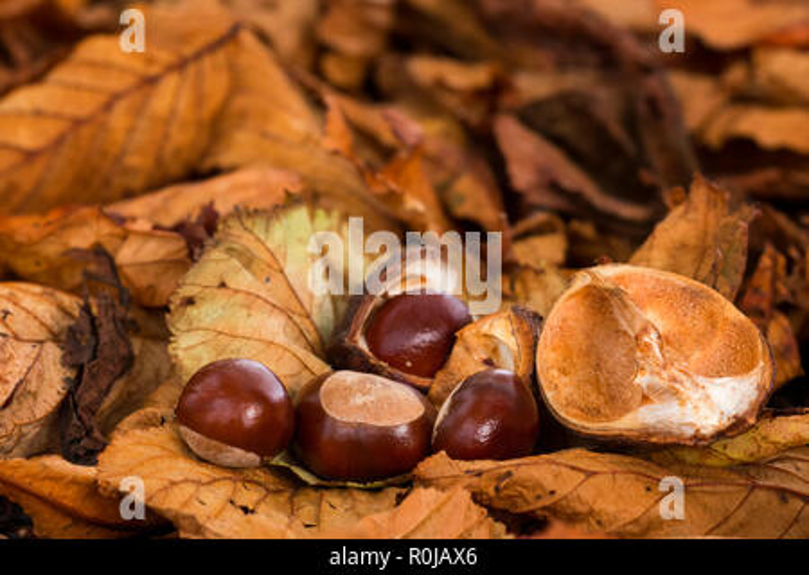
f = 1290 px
the horse chestnut seed at (x=362, y=426) measured width (metres):
0.030
the chestnut shell fragment at (x=651, y=358) measured width (metres):
0.054
depth of the chestnut shell fragment at (x=651, y=358) (metres):
0.290
